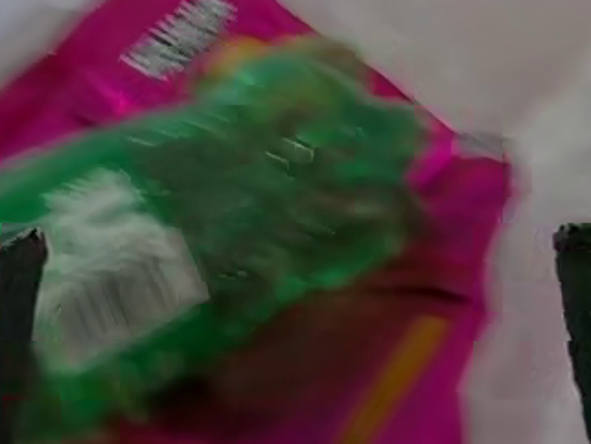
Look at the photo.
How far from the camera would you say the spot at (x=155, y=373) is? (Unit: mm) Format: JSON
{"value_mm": 134}
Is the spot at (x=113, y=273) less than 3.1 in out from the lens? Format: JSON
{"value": false}
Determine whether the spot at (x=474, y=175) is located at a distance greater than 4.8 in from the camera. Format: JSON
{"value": true}
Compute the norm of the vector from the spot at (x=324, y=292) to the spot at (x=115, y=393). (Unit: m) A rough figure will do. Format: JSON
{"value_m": 0.05}
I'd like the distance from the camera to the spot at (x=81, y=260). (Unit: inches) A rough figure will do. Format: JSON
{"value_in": 5}
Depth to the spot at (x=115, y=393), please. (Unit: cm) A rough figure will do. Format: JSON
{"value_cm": 13}
